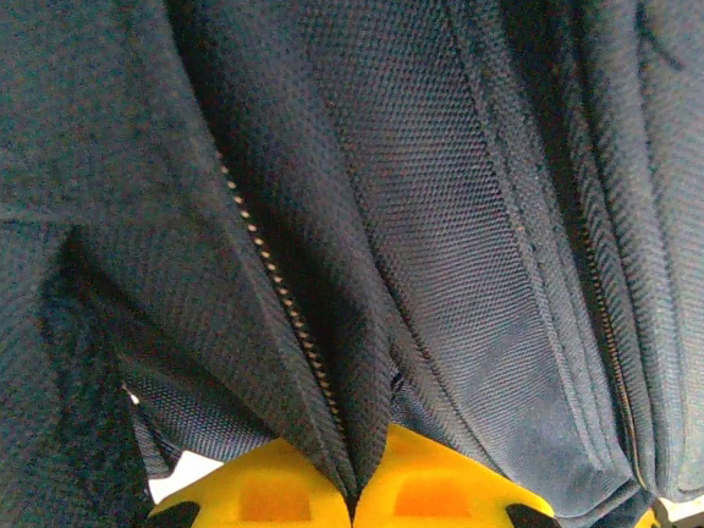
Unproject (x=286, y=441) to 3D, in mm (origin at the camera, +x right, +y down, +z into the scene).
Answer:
(-10, 28, 76)

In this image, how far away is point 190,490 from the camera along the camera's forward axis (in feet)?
0.217

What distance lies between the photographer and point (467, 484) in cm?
6.9

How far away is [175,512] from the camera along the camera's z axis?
0.061 m

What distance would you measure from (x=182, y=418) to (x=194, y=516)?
0.090 feet

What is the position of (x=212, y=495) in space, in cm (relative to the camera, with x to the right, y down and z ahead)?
(-1.9, 3.2, 6.5)

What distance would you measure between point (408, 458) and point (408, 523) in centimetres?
1.6

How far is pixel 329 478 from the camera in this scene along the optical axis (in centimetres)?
6.9

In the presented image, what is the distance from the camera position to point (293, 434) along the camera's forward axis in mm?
71

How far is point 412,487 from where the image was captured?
7.1 cm

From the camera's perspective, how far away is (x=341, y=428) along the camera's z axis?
0.071m

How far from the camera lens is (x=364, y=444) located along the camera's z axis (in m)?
0.070

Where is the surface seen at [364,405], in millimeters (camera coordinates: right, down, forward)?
(2, 20, 69)

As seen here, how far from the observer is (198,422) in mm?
85
